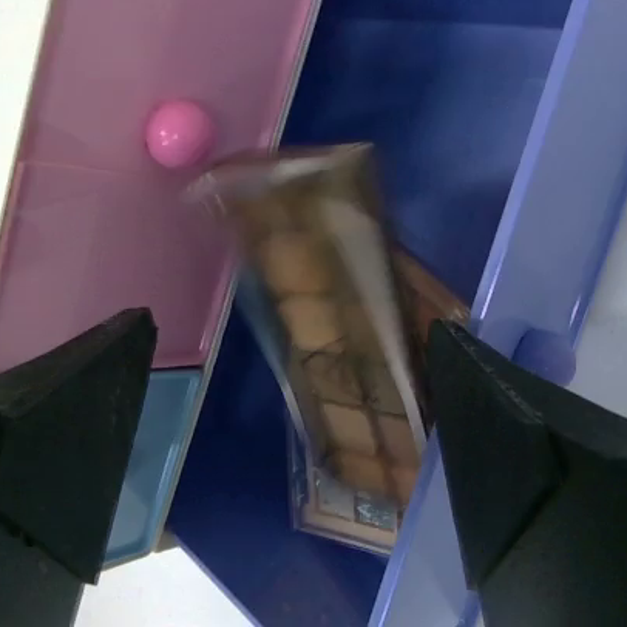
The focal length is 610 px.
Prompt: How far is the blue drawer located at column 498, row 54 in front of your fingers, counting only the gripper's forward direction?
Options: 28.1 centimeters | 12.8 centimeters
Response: 12.8 centimeters

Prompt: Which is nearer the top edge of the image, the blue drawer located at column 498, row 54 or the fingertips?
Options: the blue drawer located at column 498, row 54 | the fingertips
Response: the blue drawer located at column 498, row 54

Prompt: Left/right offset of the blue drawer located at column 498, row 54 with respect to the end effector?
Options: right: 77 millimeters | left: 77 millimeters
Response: right: 77 millimeters

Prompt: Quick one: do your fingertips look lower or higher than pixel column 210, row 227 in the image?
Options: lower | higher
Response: lower

